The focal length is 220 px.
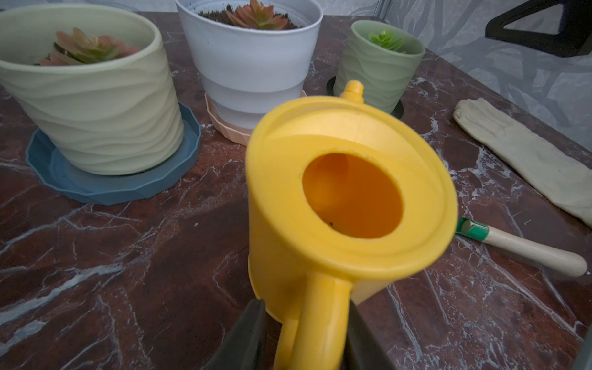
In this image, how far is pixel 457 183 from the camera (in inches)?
11.18

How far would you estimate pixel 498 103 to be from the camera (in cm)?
46.2

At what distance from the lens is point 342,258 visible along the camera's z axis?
6.5 centimetres

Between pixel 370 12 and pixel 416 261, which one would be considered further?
pixel 370 12

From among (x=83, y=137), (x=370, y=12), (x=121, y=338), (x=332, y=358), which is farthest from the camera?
(x=370, y=12)

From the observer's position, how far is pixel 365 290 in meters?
0.077

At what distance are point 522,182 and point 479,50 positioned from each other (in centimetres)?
42.8

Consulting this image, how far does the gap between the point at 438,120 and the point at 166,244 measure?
43.2cm

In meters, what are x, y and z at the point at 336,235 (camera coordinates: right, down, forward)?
(0.013, 0.015, 0.069)

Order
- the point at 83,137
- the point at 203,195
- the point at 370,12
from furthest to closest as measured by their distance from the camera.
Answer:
1. the point at 370,12
2. the point at 203,195
3. the point at 83,137

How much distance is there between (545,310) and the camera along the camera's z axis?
0.198 metres

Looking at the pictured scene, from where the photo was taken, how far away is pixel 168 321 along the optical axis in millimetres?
150

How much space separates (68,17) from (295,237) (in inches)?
10.29

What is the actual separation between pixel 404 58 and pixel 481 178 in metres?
0.191

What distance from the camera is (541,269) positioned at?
0.737ft

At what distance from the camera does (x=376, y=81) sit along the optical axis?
27.9cm

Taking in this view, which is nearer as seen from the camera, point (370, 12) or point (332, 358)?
point (332, 358)

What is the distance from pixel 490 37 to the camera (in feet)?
0.793

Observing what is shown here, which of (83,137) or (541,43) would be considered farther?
(541,43)

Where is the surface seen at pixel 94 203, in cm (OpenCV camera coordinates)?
(-17.3, 1.5, 19.0)

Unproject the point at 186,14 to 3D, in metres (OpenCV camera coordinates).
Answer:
(-0.082, -0.120, 0.165)

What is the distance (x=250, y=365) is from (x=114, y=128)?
0.180 meters

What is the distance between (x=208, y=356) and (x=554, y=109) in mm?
761
